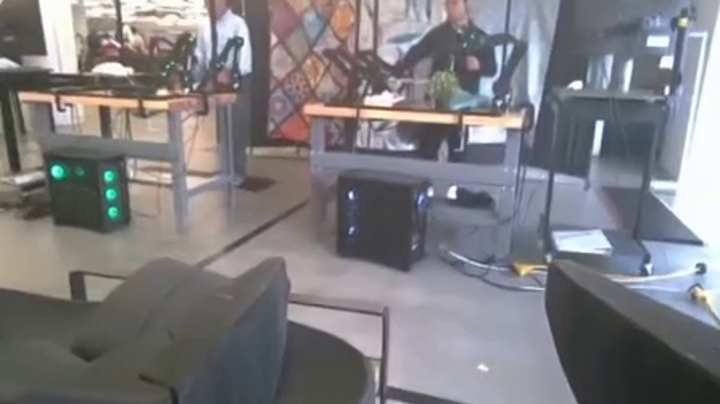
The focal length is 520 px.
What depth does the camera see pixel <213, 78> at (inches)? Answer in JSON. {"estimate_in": 181.9}
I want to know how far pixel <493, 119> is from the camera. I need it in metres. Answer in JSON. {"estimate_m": 2.954}
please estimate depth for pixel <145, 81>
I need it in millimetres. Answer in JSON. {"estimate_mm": 4315}
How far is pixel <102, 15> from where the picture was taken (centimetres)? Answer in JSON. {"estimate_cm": 458.5}
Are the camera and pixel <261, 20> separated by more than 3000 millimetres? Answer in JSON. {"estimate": true}
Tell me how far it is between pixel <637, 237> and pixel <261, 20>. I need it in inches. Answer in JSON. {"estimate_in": 145.8}
